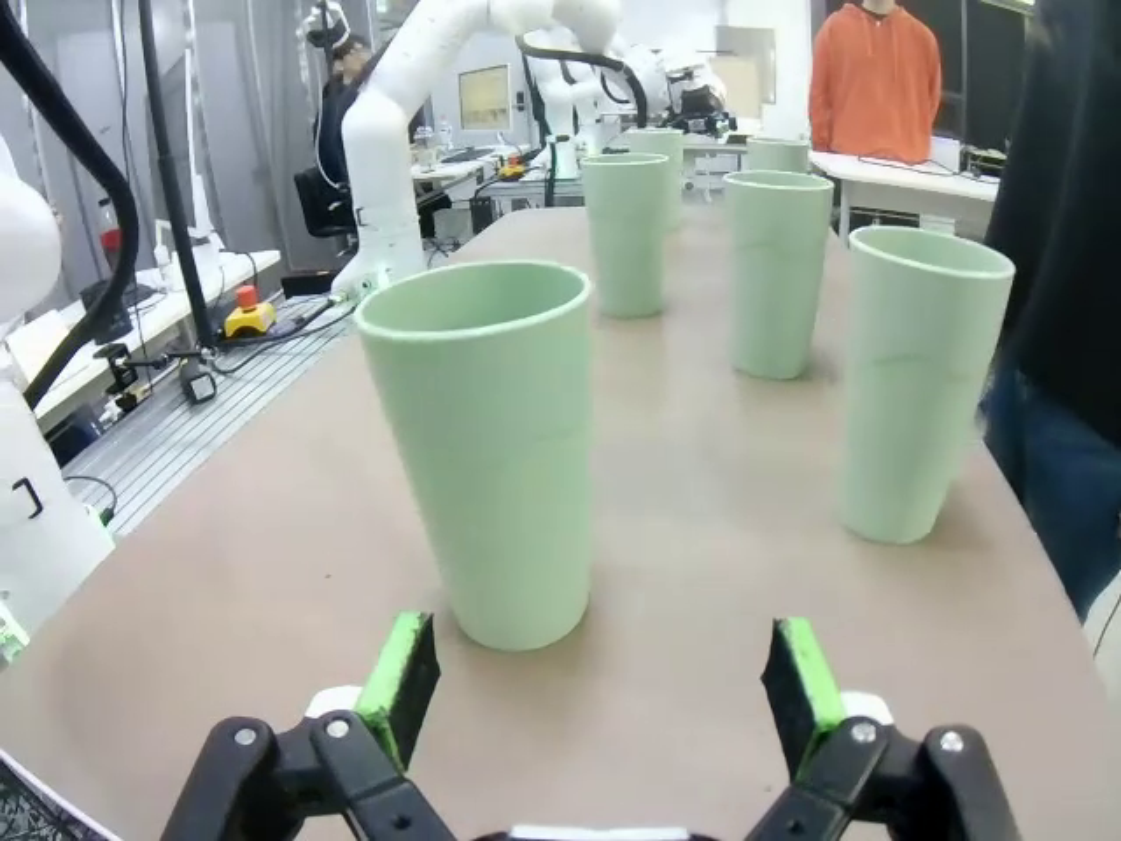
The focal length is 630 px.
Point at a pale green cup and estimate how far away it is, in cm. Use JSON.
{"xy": [477, 349], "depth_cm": 19.6}
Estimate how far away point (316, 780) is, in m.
0.09
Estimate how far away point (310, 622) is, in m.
0.31
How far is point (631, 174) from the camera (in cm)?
55.7
